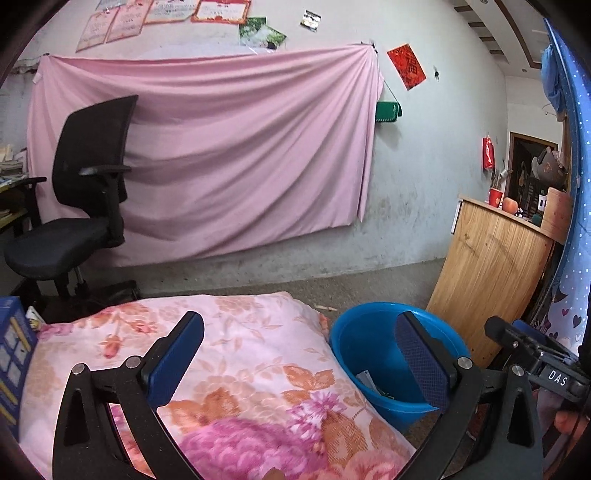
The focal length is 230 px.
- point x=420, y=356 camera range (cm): 7.6
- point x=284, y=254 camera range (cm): 128.2
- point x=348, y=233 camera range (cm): 140.9
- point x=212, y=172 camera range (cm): 90.7
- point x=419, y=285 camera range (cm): 151.0
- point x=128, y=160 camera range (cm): 70.0
